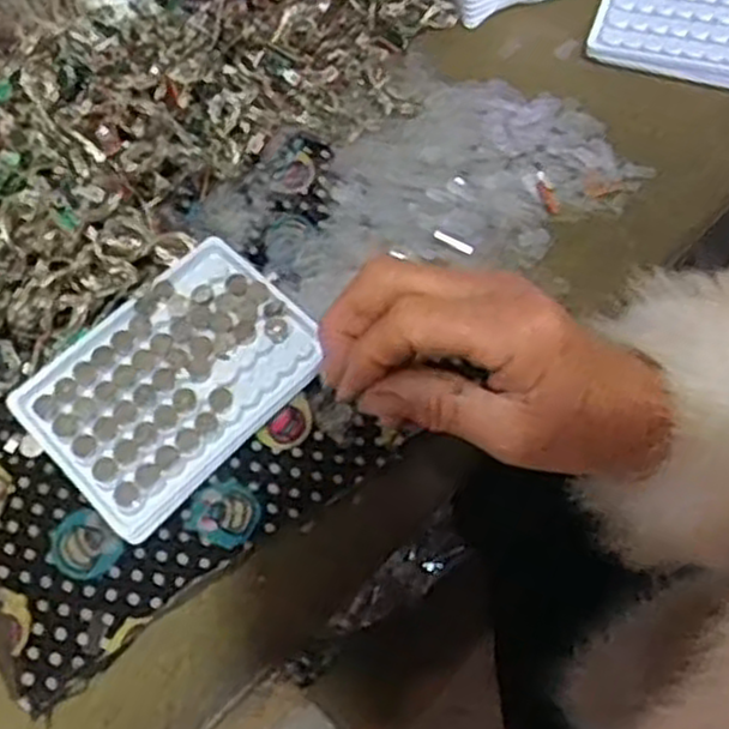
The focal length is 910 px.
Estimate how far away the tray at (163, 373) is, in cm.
43.3
